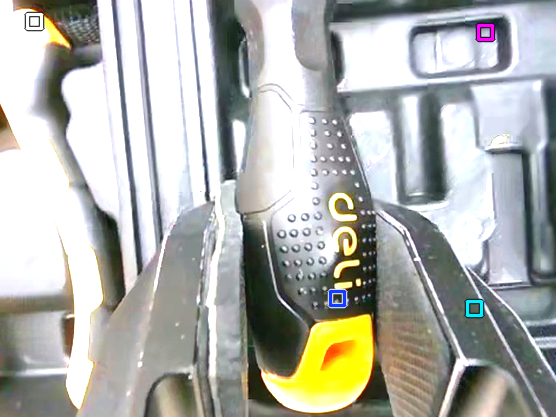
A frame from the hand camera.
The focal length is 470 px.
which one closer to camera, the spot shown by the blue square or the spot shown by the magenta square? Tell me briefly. Closer: the spot shown by the blue square
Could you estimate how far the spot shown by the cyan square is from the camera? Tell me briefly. Roughly 6 centimetres from the viewpoint.
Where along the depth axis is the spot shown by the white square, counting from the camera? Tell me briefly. The camera is 11 centimetres from the spot shown by the white square.
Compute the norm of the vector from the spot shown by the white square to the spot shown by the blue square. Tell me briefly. Straight line: 9 centimetres.
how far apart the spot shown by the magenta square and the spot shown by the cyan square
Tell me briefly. They're about 8 centimetres apart.
